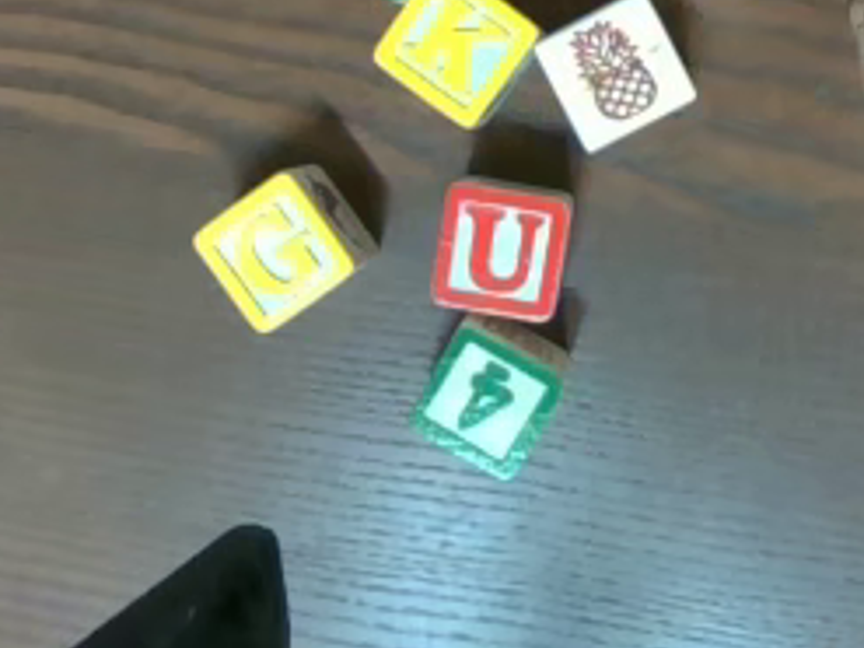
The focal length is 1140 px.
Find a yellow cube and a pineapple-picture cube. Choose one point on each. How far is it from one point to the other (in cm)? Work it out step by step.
Yellow cube: pixel (285, 243), depth ~ 27.9 cm
Pineapple-picture cube: pixel (610, 61), depth ~ 27.4 cm
Gap in the image plane ~ 9.1 cm
Depth gap = 27.9 - 27.4 = 0.5 cm
Distance = sqrt(gap in the image plane**2 + depth gap**2) = sqrt(9.1**2 + 0.5**2) = 9.1 cm
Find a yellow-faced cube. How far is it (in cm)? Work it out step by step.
Position in the image: (456, 50)
Edge pixels: (407, 8), (508, 84)
Size in pixels = sqrt((508 - 407)**2 + (84 - 8)**2) = 126 px
Physical size ~ 3.0 cm
Depth = focal length * physical size / size in pixels = 1140 * 3.0 / 126 = 27.1 cm
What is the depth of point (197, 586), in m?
0.08
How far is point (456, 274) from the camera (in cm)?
27.9
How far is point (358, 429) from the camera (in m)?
0.31
